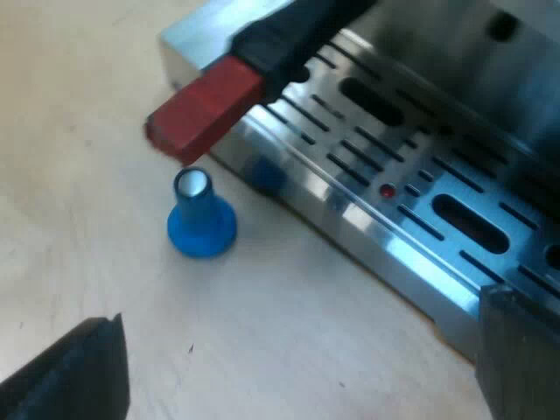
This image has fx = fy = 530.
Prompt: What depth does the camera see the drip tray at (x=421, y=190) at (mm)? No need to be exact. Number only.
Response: 357

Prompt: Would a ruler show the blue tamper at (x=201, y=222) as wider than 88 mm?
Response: No.

